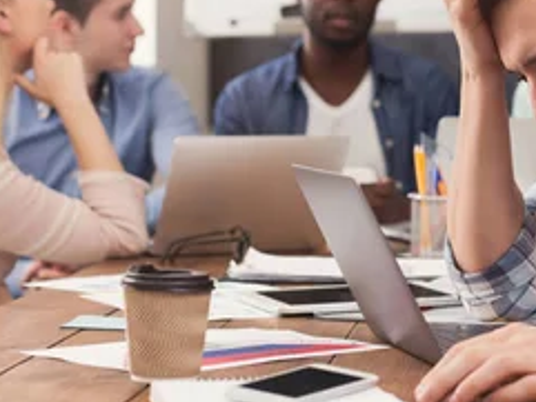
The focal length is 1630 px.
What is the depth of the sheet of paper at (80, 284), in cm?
216.4
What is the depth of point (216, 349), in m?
1.620
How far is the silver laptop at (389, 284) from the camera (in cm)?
163.2
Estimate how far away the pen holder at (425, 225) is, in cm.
248.6
